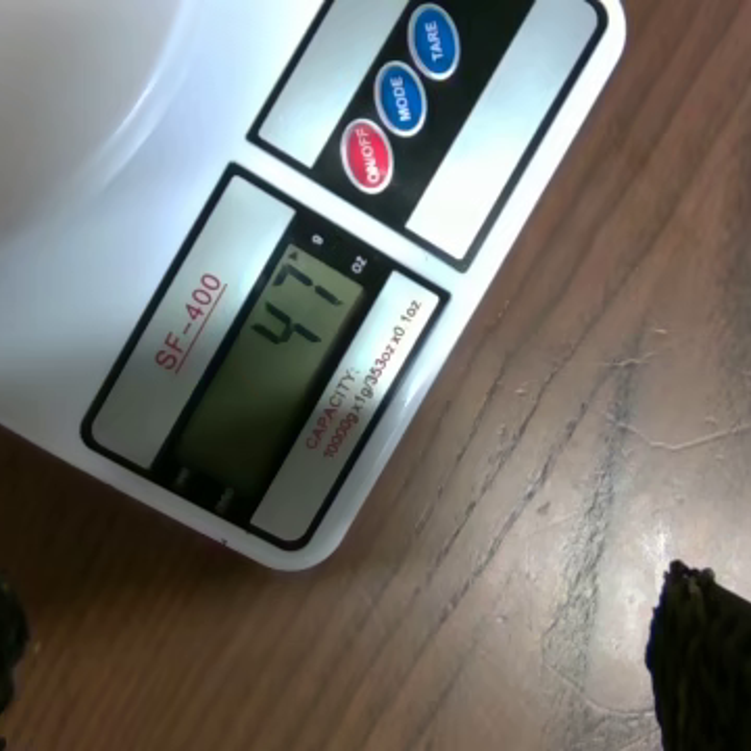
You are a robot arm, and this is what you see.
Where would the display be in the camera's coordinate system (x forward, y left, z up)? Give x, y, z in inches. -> (5.8, 0.9, -0.5)
